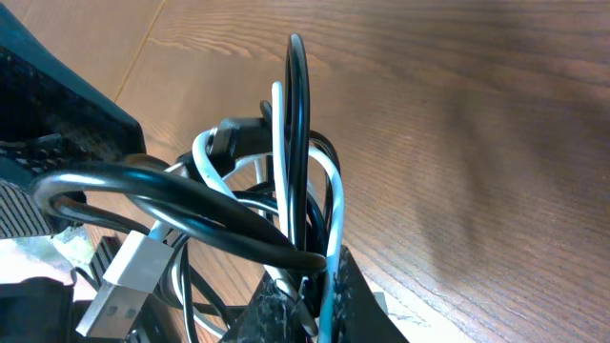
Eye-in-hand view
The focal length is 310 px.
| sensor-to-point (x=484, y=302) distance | 8.0 inches |
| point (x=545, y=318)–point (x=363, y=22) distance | 12.2 inches |
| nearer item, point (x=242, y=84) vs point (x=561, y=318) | point (x=561, y=318) |
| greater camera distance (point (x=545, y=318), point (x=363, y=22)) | point (x=363, y=22) |
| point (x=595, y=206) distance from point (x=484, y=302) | 3.5 inches |
